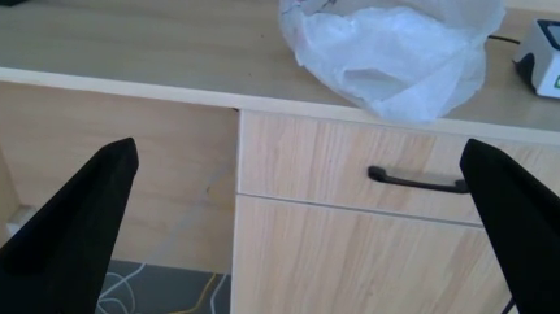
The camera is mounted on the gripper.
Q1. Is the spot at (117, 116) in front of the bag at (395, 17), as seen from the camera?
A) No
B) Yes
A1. A

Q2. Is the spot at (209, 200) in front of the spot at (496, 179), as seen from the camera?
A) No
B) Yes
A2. A

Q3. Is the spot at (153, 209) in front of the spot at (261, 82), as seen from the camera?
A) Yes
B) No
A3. B

